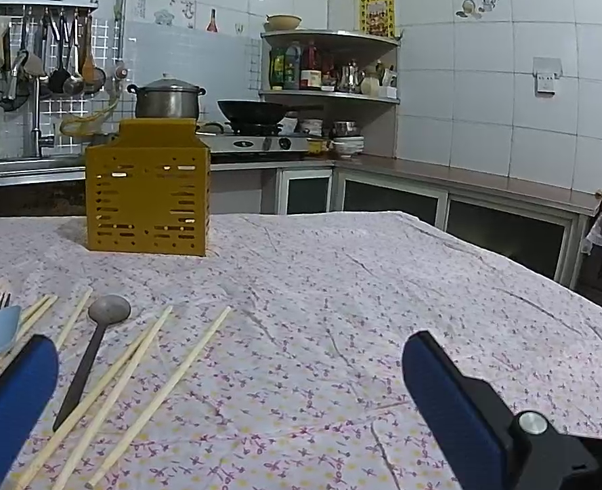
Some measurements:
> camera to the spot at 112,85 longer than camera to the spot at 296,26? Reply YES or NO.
NO.
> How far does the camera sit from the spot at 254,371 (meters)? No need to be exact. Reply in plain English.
Looking through the camera, the spot at 254,371 is about 0.3 m away.
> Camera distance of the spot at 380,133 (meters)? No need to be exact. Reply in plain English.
The image puts the spot at 380,133 at a depth of 2.2 m.
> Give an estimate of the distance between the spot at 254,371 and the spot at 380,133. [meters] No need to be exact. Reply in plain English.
The spot at 254,371 and the spot at 380,133 are 2.1 m apart.
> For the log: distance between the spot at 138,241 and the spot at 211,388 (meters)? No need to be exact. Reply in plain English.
The estimated distance from the spot at 211,388 to the spot at 138,241 is 0.3 m.
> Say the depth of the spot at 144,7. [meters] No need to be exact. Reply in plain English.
In camera coordinates, the spot at 144,7 has a depth of 1.5 m.
